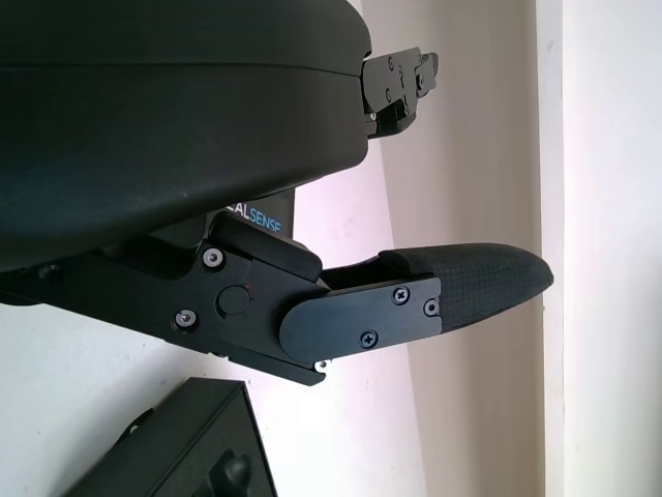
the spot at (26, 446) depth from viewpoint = 12.1 centimeters
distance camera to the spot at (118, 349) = 14.8 centimeters
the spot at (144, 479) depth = 12.6 centimeters
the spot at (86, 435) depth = 13.7 centimeters
